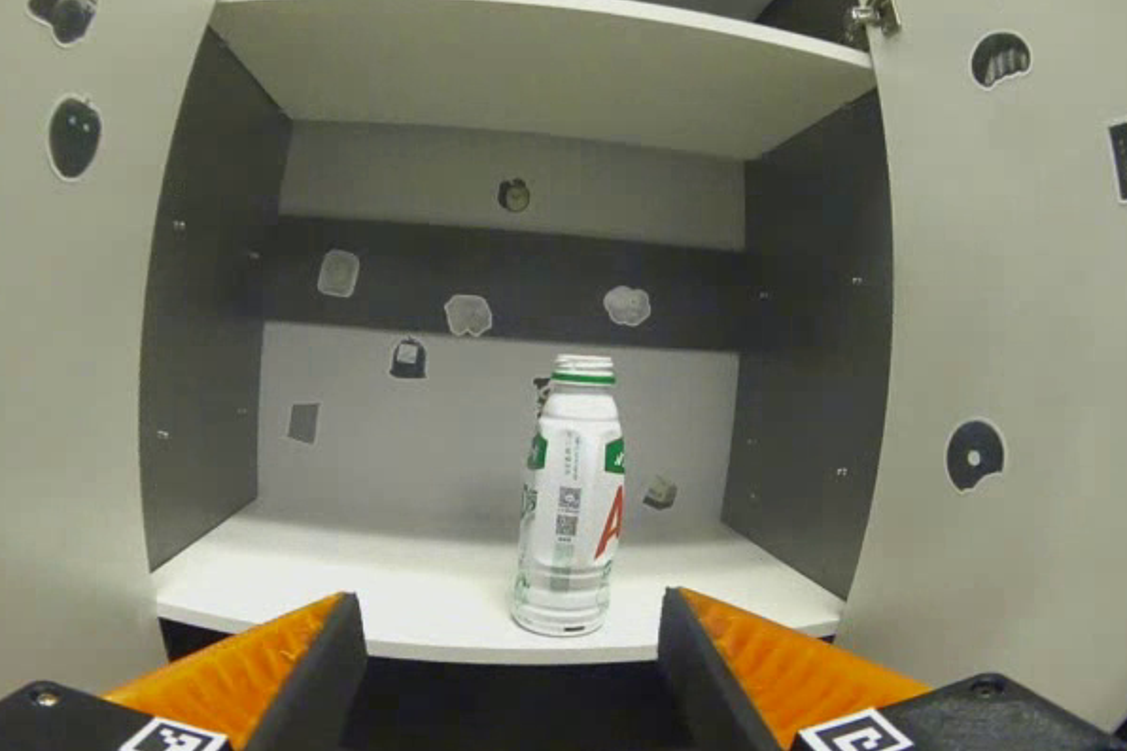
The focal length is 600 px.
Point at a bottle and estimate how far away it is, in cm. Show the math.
Location: (573, 449)
Opposite edges: (526, 490), (624, 501)
Size in pixels = sqrt((624 - 526)^2 + (501 - 490)^2) = 99 px
Physical size: about 5.9 cm
Distance = focal length * physical size / size in pixels = 600 * 5.9 / 99 = 35.8 cm
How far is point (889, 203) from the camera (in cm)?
35.8
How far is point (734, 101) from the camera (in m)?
0.461
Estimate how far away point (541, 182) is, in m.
0.603
